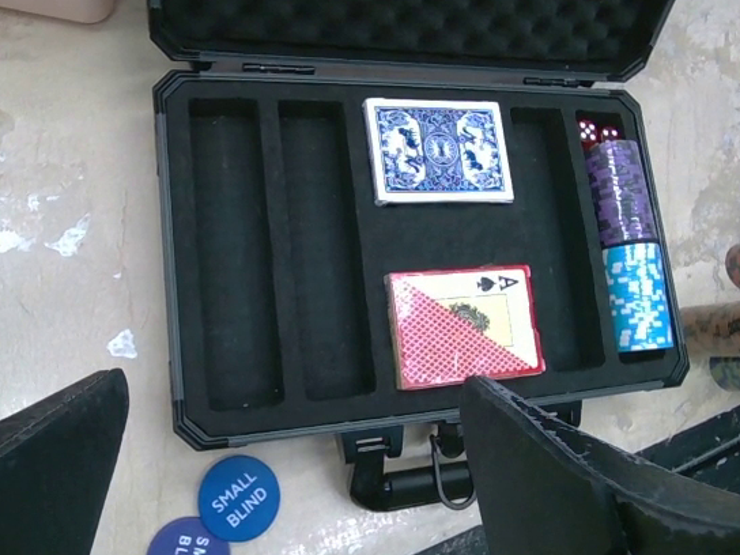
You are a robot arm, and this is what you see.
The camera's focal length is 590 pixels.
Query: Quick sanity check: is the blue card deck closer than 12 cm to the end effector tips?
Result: Nope
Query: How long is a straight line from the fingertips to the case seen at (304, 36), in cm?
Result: 26.7 cm
